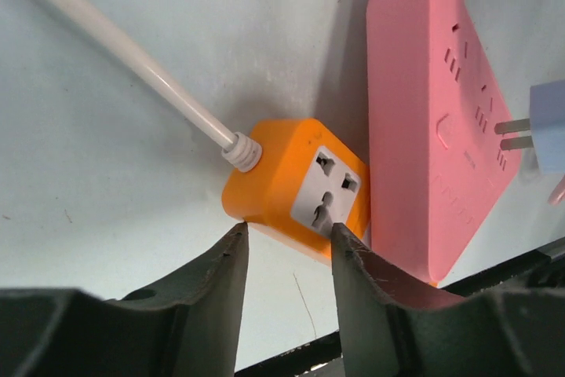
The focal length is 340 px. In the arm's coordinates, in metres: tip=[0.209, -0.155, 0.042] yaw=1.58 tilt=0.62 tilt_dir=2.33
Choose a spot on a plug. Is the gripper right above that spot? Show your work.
Plug: at (301, 192)
Where the gripper would land: (290, 232)
Offset right in the image ≈ 0.002 m
Offset up in the image ≈ 0.021 m
Image right, in the arm's axes = (cos(yaw), sin(yaw)) = (cos(1.58), sin(1.58)) = (-0.009, 1.000)
Image up, in the arm's axes = (-sin(yaw), cos(yaw)) = (-1.000, -0.009)
Move = offset right · image right + offset up · image up = 0.002 · (-0.009, 1.000) + 0.021 · (-1.000, -0.009) = (-0.021, 0.002) m
New position = tip + move = (0.209, -0.155) + (-0.021, 0.002) = (0.188, -0.153) m
Length of the move = √((-0.021)² + 0.002²) = 0.021 m
Lined up (within 0.02 m)? 0.021 ≥ 0.02, so no
